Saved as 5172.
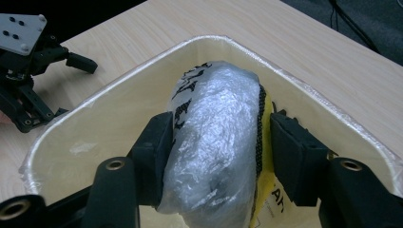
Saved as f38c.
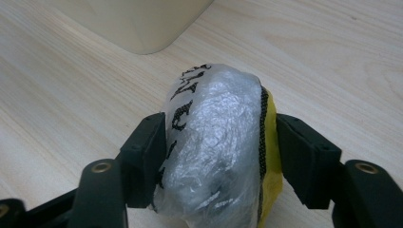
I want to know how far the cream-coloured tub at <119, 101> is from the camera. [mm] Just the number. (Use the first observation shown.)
149

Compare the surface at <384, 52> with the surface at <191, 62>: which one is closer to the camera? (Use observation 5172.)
surface at <191, 62>

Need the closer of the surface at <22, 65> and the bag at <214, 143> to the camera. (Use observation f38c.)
bag at <214, 143>

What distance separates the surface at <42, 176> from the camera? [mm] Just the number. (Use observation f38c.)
128

